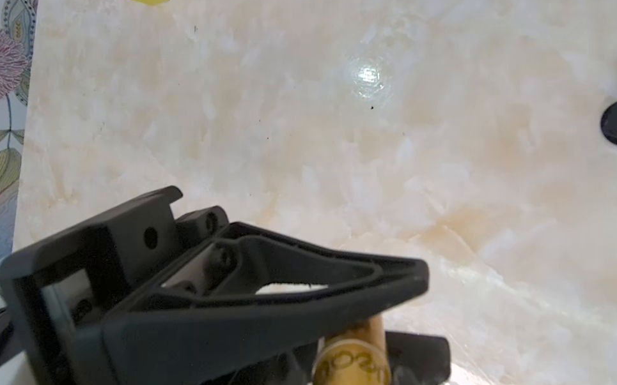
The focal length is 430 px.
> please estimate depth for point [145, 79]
Approximately 450 mm.
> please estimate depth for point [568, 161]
Approximately 230 mm.
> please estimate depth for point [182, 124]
Approximately 420 mm.
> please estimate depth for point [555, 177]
Approximately 235 mm.
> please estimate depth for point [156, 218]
Approximately 142 mm.
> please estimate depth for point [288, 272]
Approximately 144 mm.
